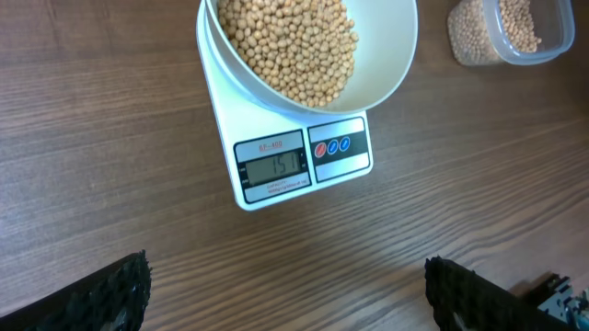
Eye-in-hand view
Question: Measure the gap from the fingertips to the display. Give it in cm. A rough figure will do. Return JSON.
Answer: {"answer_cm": 18}

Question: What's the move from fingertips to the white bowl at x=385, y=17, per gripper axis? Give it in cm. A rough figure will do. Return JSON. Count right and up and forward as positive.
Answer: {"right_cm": 8, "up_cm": 7, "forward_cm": 22}

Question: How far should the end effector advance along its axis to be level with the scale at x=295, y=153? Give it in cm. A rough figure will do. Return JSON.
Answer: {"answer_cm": 19}

